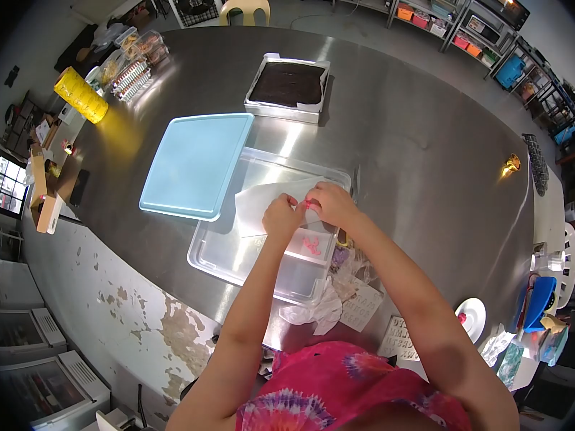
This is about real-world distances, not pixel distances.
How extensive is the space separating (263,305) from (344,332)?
216 millimetres

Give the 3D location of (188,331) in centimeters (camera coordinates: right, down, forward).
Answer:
(-66.5, 76.3, 120.6)

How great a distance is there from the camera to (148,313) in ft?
4.073

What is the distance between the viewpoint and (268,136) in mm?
1711

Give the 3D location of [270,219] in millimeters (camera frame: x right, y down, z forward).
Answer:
(-33, 8, 440)

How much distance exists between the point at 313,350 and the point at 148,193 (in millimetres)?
568

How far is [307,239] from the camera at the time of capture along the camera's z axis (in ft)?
1.585

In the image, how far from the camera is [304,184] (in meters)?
0.516

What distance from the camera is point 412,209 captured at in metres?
1.568

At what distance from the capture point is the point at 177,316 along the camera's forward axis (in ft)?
4.001

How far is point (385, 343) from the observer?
0.412m

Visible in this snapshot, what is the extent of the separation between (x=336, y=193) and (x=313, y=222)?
9.9cm

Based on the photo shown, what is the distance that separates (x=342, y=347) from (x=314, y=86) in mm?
629

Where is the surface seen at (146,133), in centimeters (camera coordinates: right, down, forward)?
(-59.3, -34.1, 74.3)

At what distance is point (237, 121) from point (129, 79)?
583mm

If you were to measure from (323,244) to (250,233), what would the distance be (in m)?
0.162

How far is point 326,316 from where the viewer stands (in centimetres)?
42.3

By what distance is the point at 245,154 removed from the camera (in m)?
0.527
